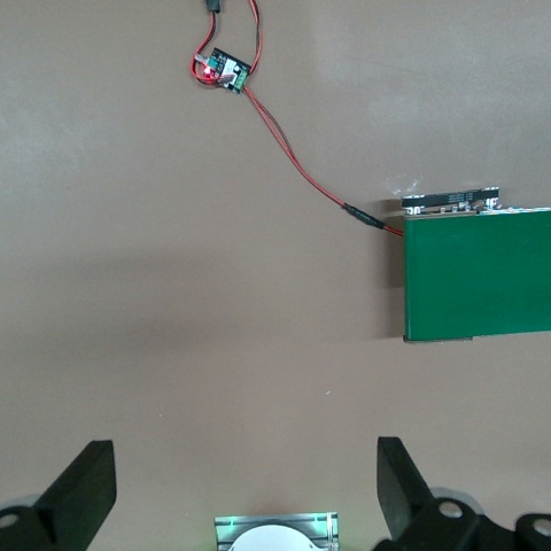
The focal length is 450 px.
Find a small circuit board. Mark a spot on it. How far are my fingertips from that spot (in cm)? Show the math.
Where the fingertips would meet: at (248, 448), depth ≈ 16.4 cm
Small circuit board: at (229, 69), depth ≈ 52.5 cm
Forward = object depth - fingertip depth = 52.5 - 16.4 = 36.1 cm
Right of the fingertips ≈ -4.6 cm
Down from the fingertips ≈ -31.3 cm
Straight-line distance = √(forward² + right² + down²) = √(36.1² + (-4.6)² + (-31.3)²) = 48.0 cm
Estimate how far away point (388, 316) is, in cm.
61.0
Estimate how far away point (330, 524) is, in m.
0.701
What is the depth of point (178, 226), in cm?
58.5
